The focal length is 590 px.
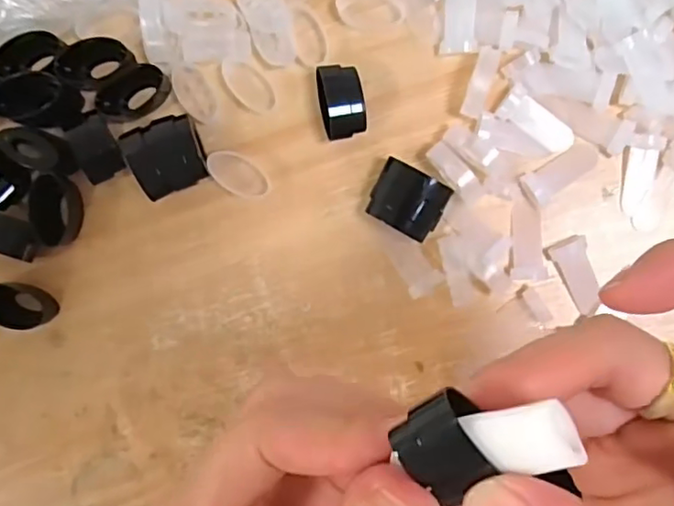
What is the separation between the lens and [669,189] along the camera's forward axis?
27.8 cm

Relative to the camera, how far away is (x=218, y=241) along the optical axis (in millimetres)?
296

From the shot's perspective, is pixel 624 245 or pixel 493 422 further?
pixel 624 245

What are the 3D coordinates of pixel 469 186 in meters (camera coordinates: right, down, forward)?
(0.062, -0.031, 0.276)

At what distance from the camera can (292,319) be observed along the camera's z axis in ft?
0.970

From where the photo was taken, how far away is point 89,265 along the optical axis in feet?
0.974

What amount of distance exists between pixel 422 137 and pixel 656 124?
0.109 meters

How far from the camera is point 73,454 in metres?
0.301

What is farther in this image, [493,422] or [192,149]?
[192,149]

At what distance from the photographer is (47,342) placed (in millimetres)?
301

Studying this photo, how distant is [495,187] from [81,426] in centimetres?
23.8

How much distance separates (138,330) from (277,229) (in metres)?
0.087

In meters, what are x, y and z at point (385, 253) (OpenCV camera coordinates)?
(0.024, 0.000, 0.289)

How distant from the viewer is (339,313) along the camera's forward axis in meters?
0.294

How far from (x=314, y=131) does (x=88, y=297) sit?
0.461 ft

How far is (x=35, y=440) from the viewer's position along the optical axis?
0.987ft

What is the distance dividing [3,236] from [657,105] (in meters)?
0.316

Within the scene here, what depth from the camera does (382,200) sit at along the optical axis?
27.8cm

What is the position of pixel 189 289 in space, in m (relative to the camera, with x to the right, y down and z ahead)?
(-0.073, 0.018, 0.296)

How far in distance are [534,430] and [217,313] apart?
0.197m
